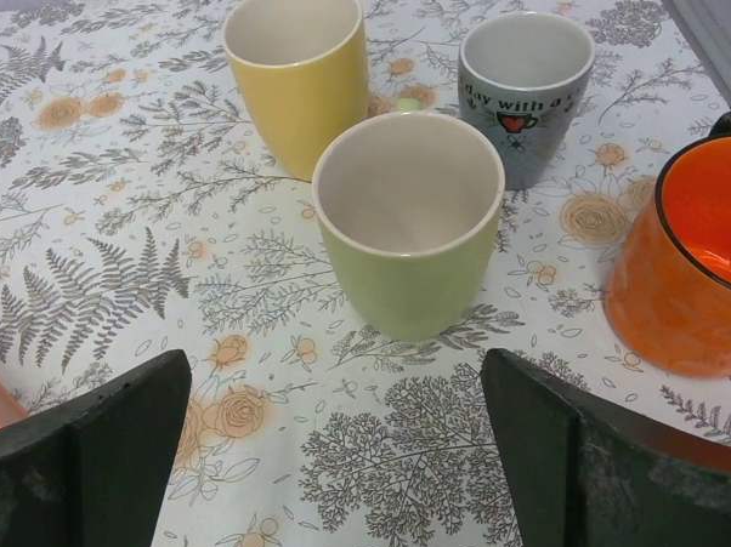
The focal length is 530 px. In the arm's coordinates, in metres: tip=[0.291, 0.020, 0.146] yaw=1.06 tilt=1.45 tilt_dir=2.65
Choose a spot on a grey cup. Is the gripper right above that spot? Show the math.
Grey cup: pixel (527, 51)
Spot straight below the gripper: (378, 478)
Offset right in the picture ≈ 0.103 m
Offset up in the picture ≈ 0.218 m
Picture right, in the arm's axes = (cos(yaw), sin(yaw)) = (cos(1.06), sin(1.06)) = (0.489, 0.872)
Picture up, in the arm's axes = (-sin(yaw), cos(yaw)) = (-0.872, 0.489)
Move = offset right * picture right + offset up * picture up = 0.103 * (0.489, 0.872) + 0.218 * (-0.872, 0.489) = (-0.140, 0.196) m
New position = tip + move = (0.291, 0.020) + (-0.140, 0.196) = (0.151, 0.216) m
Length of the move = sqrt((-0.140)^2 + 0.196^2) = 0.241 m
Lined up (within 0.02 m)? 0.241 >= 0.02, so no
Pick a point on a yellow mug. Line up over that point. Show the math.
Yellow mug: pixel (292, 39)
Spot straight below the gripper: (378, 478)
Offset right in the picture ≈ -0.036 m
Offset up in the picture ≈ 0.249 m
Picture right, in the arm's axes = (cos(yaw), sin(yaw)) = (cos(1.06), sin(1.06)) = (0.489, 0.872)
Picture up, in the arm's axes = (-sin(yaw), cos(yaw)) = (-0.872, 0.489)
Move = offset right * picture right + offset up * picture up = -0.036 * (0.489, 0.872) + 0.249 * (-0.872, 0.489) = (-0.235, 0.090) m
New position = tip + move = (0.291, 0.020) + (-0.235, 0.090) = (0.056, 0.110) m
Length of the move = sqrt((-0.235)^2 + 0.090^2) = 0.252 m
Lined up before moving (within 0.02 m)? 0.252 >= 0.02, so no
